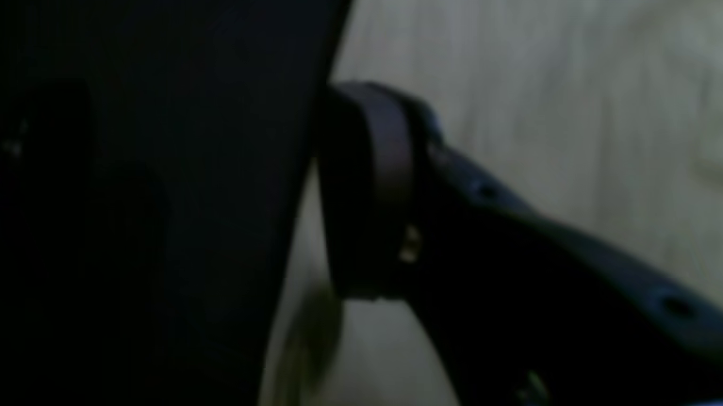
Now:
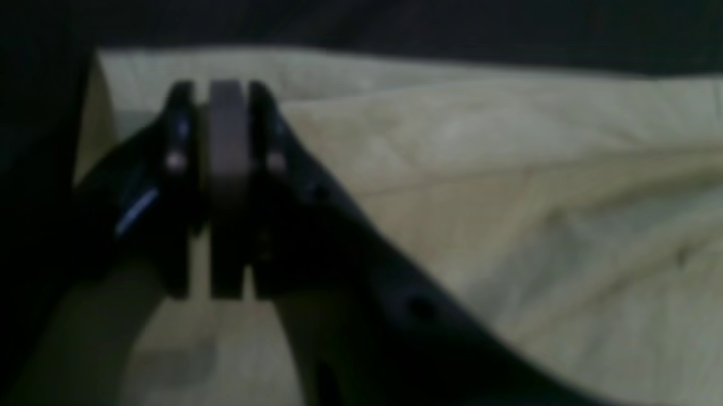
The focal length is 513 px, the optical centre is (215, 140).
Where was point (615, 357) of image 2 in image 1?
out of view
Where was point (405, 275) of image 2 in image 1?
on the gripper
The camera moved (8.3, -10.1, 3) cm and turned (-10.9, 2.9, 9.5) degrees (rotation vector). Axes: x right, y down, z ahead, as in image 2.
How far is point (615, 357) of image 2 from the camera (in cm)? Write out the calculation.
Match in image 1: out of view, so can't triangulate
Depth by eye ≈ 21.6 cm
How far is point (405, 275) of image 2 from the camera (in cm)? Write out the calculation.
Match in image 1: it moves with the camera, so can't triangulate
Depth by eye ≈ 6.6 cm
